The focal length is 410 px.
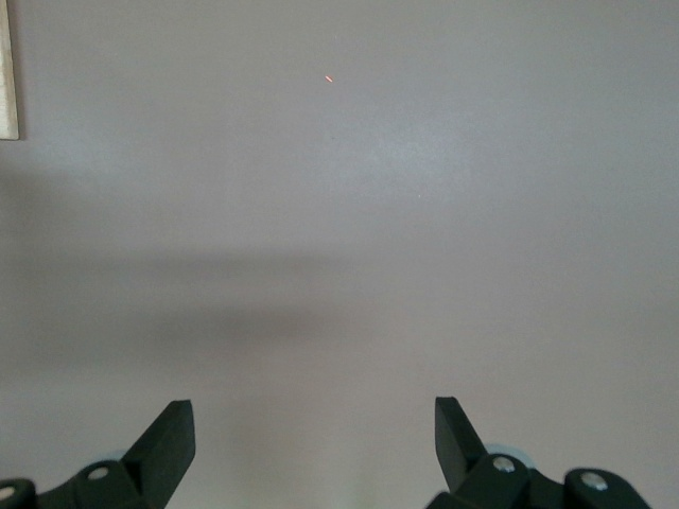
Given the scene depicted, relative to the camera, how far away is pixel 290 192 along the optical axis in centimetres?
55.6

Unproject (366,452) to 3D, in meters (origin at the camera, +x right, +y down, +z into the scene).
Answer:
(0.037, 0.294, 0.613)

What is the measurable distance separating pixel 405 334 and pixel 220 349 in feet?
0.875

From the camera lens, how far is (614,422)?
604mm

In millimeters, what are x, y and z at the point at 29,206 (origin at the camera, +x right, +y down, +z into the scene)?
(-431, -69, 560)

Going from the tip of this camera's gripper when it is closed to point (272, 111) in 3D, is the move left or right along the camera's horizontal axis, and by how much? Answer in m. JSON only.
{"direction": "left", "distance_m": 0.082}

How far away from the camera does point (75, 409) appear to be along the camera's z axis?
1.977 feet

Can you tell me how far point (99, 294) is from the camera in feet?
1.895

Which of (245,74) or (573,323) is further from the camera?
(573,323)

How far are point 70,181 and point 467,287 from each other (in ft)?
1.854

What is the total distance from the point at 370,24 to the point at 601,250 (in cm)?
43.5

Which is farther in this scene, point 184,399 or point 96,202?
point 184,399

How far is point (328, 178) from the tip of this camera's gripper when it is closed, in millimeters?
422

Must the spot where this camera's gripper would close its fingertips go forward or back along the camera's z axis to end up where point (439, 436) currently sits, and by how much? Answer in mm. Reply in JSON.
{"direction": "back", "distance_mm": 21}

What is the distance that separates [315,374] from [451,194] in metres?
0.318

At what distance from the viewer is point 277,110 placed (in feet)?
1.771

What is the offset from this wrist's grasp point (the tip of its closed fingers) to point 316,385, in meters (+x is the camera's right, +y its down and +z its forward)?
(-0.026, 0.129, 0.433)

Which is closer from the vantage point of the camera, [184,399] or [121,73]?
[121,73]

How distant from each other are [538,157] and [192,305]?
0.517m

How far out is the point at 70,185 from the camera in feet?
1.822

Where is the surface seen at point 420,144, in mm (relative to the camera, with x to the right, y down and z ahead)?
(104, -148, 545)

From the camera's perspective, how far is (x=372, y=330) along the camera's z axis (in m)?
0.584

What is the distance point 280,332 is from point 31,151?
1.370 feet

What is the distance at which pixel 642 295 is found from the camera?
1.886 feet

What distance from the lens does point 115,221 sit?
22.15 inches
